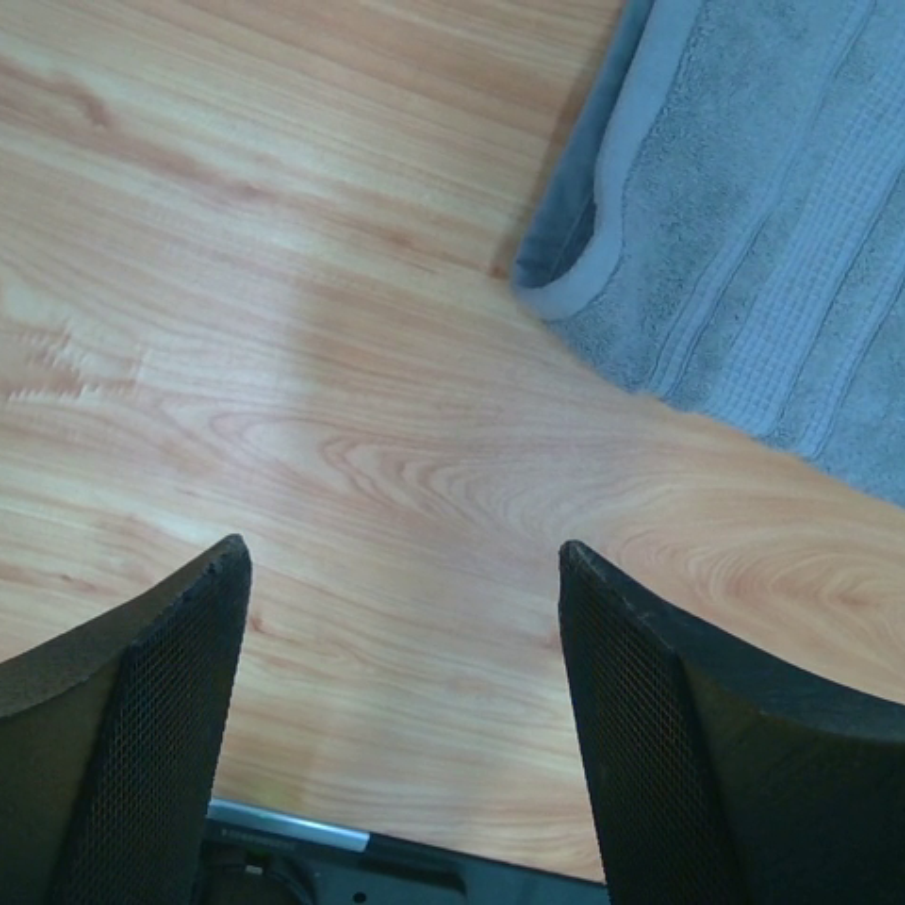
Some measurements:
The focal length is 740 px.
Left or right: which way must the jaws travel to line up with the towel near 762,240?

Right.

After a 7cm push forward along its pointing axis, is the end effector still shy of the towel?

Yes.

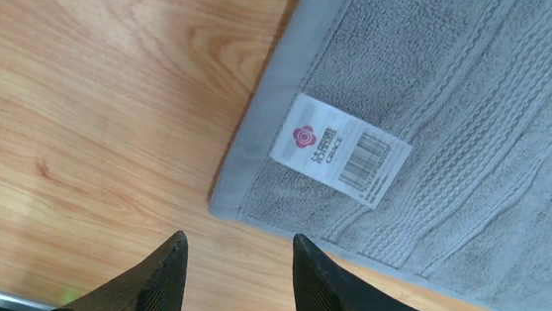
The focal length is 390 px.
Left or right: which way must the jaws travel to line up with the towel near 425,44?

Right.

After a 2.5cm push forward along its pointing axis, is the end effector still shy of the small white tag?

Yes.

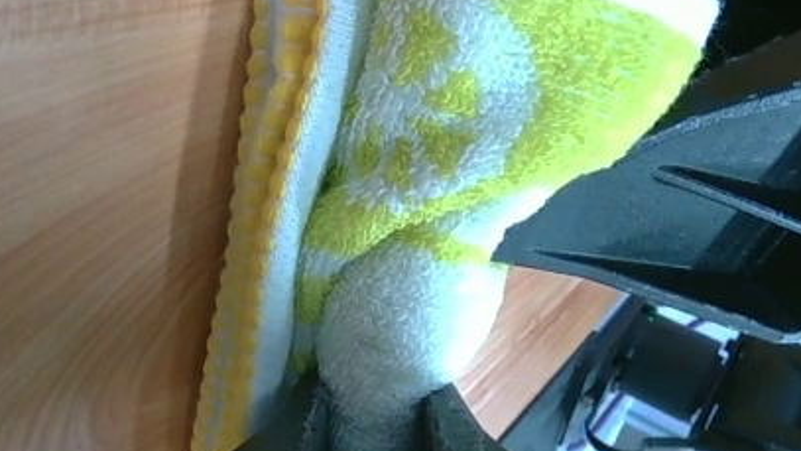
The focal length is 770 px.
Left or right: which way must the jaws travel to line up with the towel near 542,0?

Right.

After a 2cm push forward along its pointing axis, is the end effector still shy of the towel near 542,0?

No.

